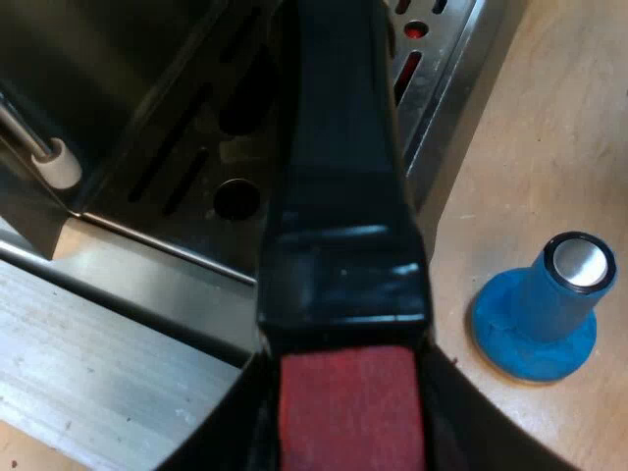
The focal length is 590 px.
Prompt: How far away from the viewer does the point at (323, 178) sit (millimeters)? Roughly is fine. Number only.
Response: 96

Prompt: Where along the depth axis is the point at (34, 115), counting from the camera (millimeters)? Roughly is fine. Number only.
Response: 199

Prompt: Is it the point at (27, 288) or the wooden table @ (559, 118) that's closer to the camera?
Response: point at (27, 288)

